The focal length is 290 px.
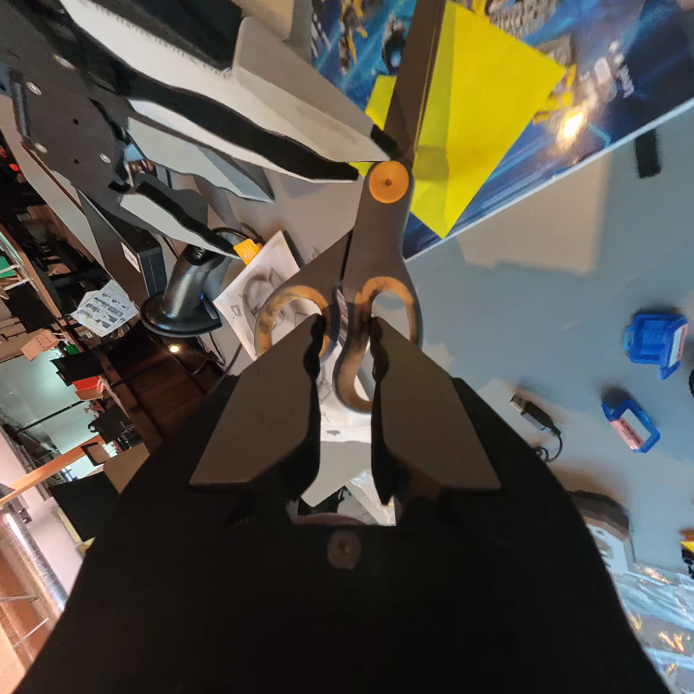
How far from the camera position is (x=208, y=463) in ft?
0.222

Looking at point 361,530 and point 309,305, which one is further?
point 309,305

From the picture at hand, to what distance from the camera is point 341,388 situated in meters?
0.143

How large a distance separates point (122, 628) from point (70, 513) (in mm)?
1662

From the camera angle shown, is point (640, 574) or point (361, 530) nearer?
point (361, 530)

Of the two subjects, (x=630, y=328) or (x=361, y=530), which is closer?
(x=361, y=530)

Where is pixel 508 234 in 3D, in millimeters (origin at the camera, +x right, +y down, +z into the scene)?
(84, -58, 151)

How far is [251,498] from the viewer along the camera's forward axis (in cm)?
6.3

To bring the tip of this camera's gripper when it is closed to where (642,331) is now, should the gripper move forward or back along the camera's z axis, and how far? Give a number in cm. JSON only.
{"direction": "forward", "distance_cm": 4.0}

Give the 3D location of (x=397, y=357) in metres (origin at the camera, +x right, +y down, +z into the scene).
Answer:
(0.018, 0.004, 0.103)

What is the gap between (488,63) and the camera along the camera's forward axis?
0.123 metres

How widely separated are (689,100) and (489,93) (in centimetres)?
6.6

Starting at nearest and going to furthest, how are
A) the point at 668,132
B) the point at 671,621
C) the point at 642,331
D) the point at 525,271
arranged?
1. the point at 668,132
2. the point at 525,271
3. the point at 642,331
4. the point at 671,621

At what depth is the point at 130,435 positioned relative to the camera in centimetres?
467.6

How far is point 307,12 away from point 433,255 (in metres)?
0.121

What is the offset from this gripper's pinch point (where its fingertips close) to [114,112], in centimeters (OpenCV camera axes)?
(-15.0, -13.6, 3.6)

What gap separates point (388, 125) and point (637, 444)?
10.64 inches

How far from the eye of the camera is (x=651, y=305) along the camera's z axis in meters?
0.189

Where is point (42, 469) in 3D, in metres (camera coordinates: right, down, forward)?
(-4.729, 1.902, 4.527)

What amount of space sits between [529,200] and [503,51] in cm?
5.9

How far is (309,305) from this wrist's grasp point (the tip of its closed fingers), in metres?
0.119

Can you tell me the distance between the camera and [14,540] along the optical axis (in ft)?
14.321

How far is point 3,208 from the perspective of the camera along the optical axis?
221.4cm

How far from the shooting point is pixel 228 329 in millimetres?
434

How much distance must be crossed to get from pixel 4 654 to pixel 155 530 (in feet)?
20.361

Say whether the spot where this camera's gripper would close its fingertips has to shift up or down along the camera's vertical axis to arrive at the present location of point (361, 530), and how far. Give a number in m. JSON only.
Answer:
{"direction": "down", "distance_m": 0.048}

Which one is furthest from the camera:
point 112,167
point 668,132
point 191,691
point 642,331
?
point 112,167
